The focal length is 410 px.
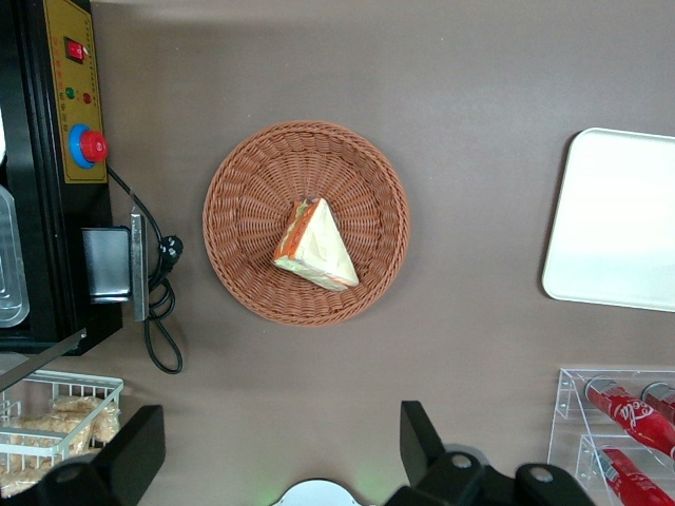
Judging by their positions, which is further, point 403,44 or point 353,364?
point 353,364

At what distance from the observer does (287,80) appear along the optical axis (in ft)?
1.94

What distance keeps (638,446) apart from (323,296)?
1.936 feet

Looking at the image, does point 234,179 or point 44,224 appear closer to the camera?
point 44,224

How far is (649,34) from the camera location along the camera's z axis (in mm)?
581

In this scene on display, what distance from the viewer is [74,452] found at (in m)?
0.60

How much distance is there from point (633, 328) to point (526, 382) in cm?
19.1

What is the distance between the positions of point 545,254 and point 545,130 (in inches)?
7.43

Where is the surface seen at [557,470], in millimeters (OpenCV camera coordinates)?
(51, 50, 96)

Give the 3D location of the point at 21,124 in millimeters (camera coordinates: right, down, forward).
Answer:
(-364, -152, 465)

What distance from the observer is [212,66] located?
1.931 feet

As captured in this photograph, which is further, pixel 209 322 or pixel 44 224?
pixel 209 322

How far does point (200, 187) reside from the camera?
2.032 feet

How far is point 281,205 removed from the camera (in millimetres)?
609

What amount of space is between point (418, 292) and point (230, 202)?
1.049ft

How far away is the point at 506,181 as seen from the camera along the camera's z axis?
619 mm

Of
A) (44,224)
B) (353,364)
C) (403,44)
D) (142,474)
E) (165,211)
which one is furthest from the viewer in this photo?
(353,364)

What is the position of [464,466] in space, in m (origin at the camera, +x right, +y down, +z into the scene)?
(0.031, 0.052, 0.101)

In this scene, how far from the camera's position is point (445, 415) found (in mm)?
690

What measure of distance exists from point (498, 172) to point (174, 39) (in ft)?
1.68

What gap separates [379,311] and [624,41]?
53.0 centimetres

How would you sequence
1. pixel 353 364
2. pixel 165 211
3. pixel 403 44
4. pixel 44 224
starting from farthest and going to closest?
pixel 353 364, pixel 165 211, pixel 403 44, pixel 44 224

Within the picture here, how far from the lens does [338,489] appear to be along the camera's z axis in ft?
2.29
